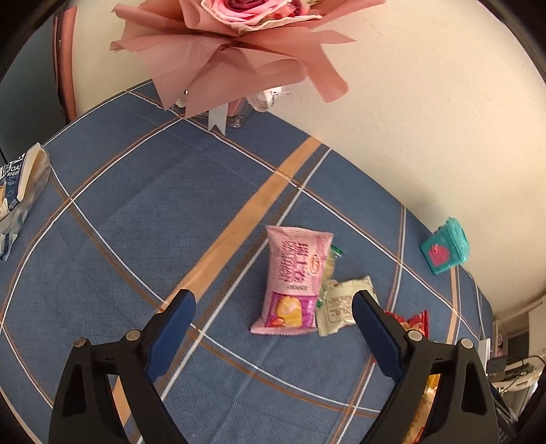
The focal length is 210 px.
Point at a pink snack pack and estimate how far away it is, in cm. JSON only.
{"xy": [293, 283], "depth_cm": 17.2}
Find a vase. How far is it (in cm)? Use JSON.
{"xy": [239, 58], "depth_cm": 16.4}
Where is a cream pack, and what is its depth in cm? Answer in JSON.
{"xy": [341, 306], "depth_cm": 20.9}
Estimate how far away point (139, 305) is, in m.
0.159
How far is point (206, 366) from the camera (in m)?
0.155
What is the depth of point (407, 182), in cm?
34.1
